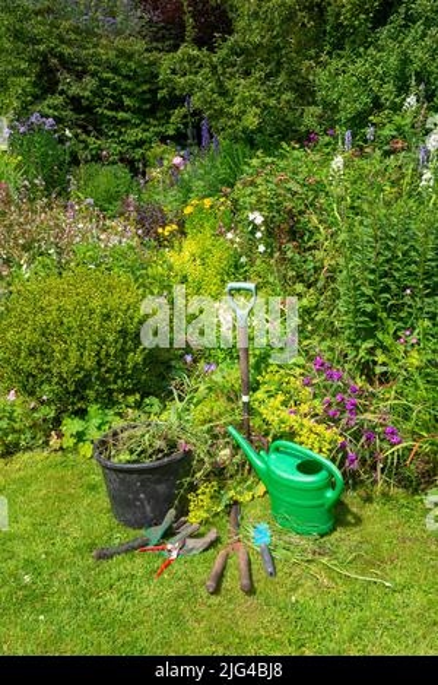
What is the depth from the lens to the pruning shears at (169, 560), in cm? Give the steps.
Opposite edges: (184, 541), (156, 578)
Physical size across the line of sight ~ 23.8 cm
Size in pixels = sqrt((184 - 156)**2 + (578 - 541)**2) = 46 px
Focal length ~ 610 px
Depth = focal length * physical size / size in pixels = 610 * 23.8 / 46 = 315.6 cm
